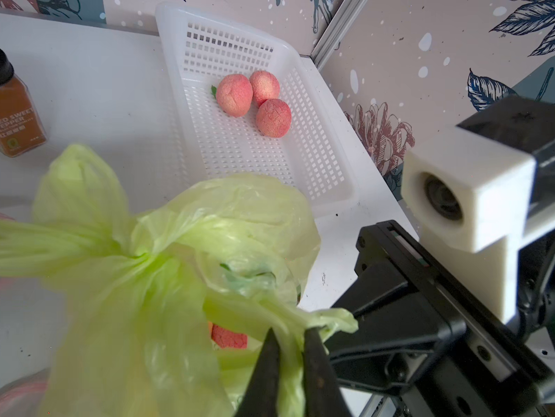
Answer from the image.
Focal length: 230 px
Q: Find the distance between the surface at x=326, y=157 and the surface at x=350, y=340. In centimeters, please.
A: roughly 35.3 centimeters
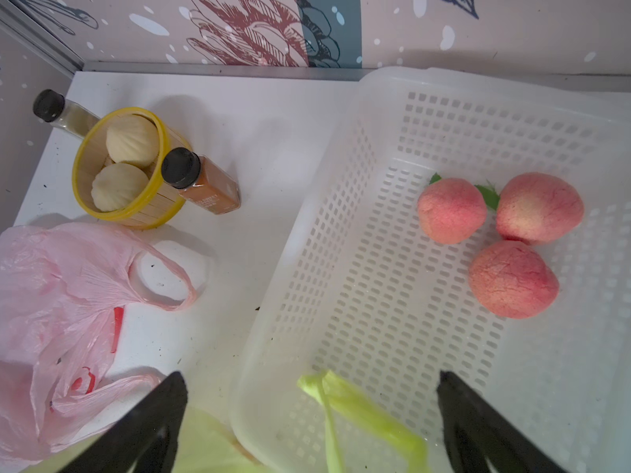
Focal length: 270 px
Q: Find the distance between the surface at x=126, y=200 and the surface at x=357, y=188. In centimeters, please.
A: roughly 31.3 centimeters
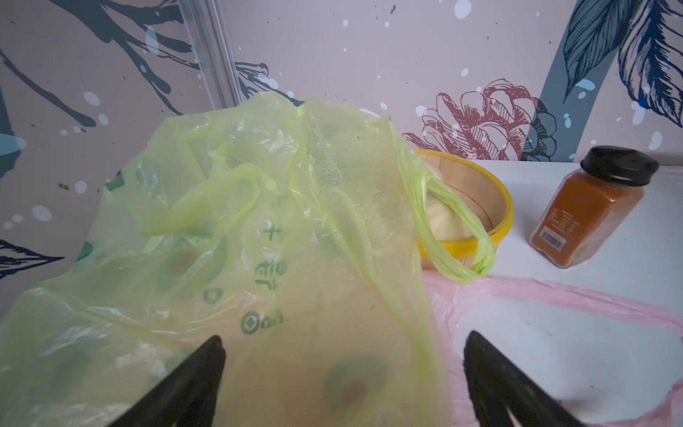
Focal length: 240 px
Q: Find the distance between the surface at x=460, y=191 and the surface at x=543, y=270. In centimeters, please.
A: roughly 11.0 centimeters
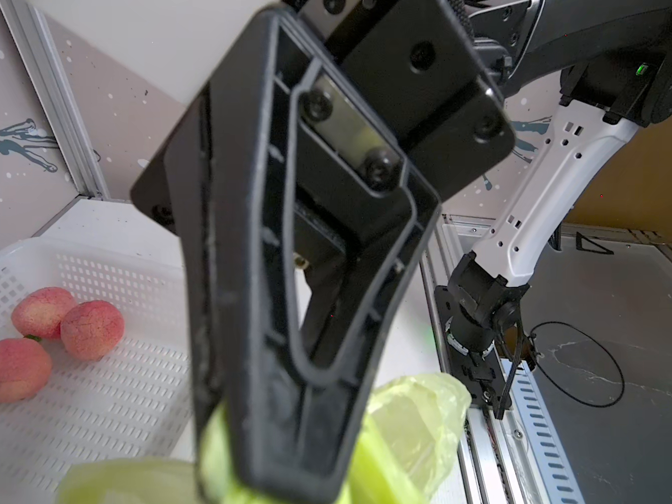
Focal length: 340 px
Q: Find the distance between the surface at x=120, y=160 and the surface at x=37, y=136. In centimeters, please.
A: roughly 14.3 centimeters
